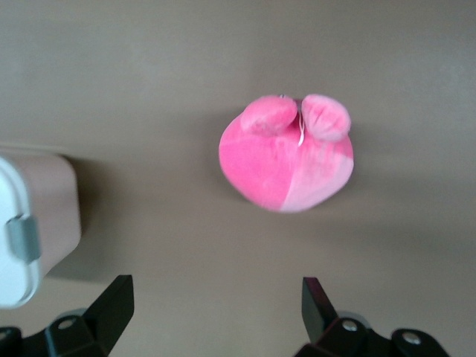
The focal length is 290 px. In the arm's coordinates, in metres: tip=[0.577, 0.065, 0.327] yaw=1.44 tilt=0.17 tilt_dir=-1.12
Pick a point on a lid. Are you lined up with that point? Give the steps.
Lid: at (20, 275)
Where the gripper would land: (252, 191)
Offset right in the picture ~ -0.330 m
Offset up in the picture ~ -0.121 m
Picture right, in the arm's axes = (cos(yaw), sin(yaw)) = (cos(1.44), sin(1.44)) = (0.130, 0.991)
Picture up, in the arm's axes = (-sin(yaw), cos(yaw)) = (-0.991, 0.130)
Move = offset right * picture right + offset up * picture up = -0.330 * (0.130, 0.991) + (-0.121) * (-0.991, 0.130) = (0.077, -0.343) m
New position = tip + move = (0.577, 0.065) + (0.077, -0.343) = (0.654, -0.278) m
Length of the move = sqrt(0.077**2 + (-0.343)**2) = 0.352 m
Lined up (within 0.02 m)? 0.352 >= 0.02, so no
